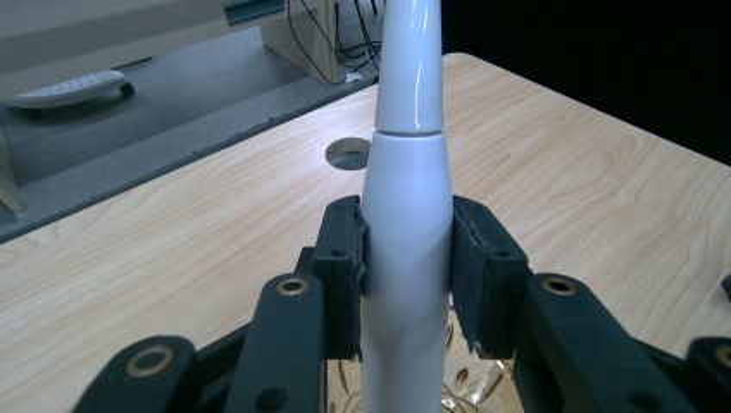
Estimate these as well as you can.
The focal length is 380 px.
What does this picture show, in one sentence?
It shows a black two-fingered gripper clasping a slender white object upright over a wood-grain table.
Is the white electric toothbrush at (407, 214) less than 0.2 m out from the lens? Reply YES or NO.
YES
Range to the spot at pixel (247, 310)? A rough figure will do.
Somewhere near 0.24 m.
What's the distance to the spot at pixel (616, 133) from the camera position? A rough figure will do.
I'd say 0.37 m.
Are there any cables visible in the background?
Yes, dark cables are visible near the top of the photo.
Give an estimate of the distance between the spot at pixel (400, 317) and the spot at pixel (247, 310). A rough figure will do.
Around 0.18 m.
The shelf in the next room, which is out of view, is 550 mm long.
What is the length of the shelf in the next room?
The shelf in the next room is 550 mm long.
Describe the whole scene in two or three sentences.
A black robotic gripper holds a smooth, upright white object with a narrower tapered upper section above a light wood-grain table. A patterned, shiny golden item is partly visible beneath the gripper, and there is a round hole in the tabletop. Beyond the table are a grey floor, some dark cables and a very dark area at the upper right.
